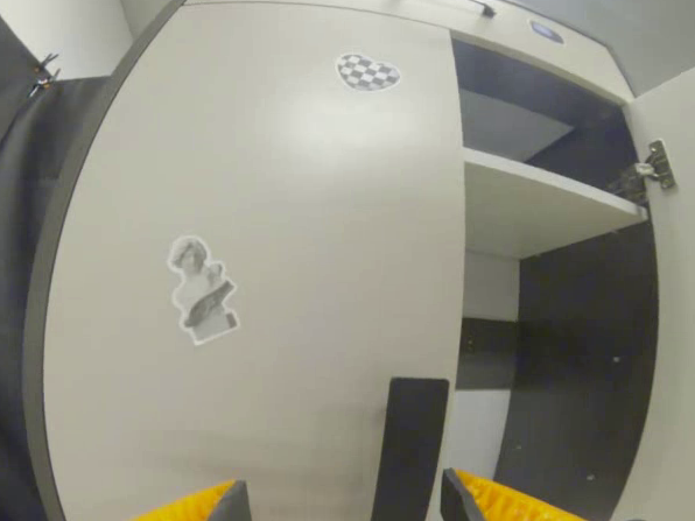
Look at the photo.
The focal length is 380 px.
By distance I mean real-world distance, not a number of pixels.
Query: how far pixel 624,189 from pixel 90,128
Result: 469 millimeters or so.
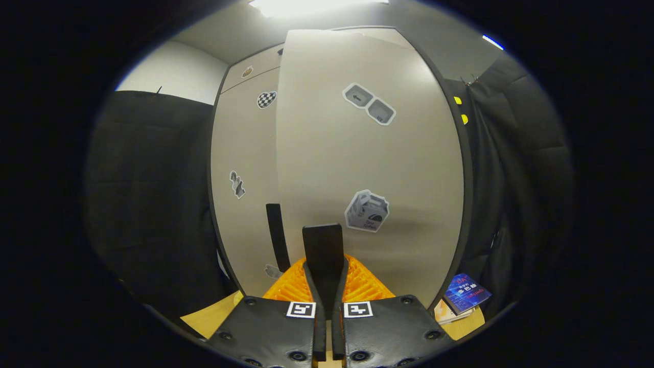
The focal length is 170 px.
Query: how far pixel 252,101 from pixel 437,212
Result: 395 millimeters or so.
